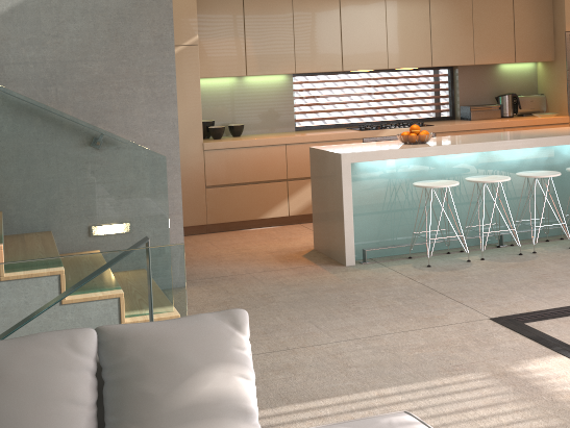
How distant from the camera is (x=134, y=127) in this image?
682 cm

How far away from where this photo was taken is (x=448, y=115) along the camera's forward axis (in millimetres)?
10644

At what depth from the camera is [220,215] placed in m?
9.21

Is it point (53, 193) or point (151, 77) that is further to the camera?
point (151, 77)

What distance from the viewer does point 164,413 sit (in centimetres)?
281

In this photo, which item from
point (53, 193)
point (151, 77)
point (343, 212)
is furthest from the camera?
point (343, 212)

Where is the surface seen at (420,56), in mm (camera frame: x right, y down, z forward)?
(1474, -1702, 9855)

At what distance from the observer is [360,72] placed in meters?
10.2

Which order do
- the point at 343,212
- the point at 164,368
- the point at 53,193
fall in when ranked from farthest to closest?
the point at 343,212, the point at 53,193, the point at 164,368

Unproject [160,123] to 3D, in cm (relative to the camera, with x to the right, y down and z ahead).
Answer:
(-92, -67, 687)

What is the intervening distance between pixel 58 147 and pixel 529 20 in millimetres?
6553

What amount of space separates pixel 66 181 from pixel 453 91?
20.4 feet

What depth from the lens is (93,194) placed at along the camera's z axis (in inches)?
216

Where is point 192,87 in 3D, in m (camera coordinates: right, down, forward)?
(-0.91, -1.23, 8.95)

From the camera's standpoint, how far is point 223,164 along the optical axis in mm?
9155

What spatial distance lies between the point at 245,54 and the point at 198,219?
5.66 ft

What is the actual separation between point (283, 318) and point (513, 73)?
5775mm

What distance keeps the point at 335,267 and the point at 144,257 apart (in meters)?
4.10

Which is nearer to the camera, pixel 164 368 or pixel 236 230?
pixel 164 368

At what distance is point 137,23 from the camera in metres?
6.71

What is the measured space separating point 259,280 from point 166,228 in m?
1.65

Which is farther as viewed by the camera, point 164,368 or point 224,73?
point 224,73

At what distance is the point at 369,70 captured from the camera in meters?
9.76
